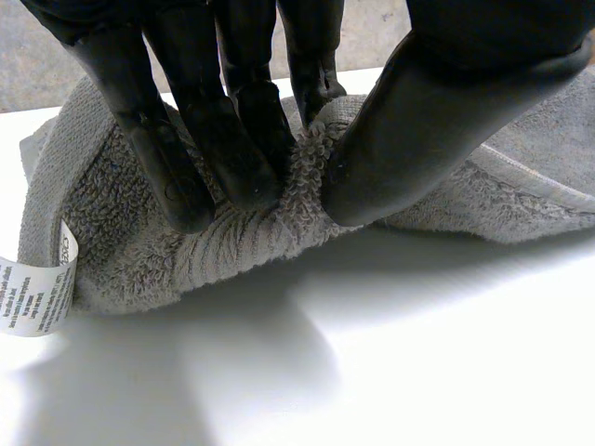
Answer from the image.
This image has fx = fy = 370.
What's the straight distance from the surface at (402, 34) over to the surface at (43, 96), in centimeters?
75.3cm.
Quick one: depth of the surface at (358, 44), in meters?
0.812m.
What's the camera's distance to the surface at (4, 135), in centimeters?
45.8cm.
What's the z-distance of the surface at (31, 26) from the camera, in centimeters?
52.6cm.
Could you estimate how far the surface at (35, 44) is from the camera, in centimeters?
53.6cm.
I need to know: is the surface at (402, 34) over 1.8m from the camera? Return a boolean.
False
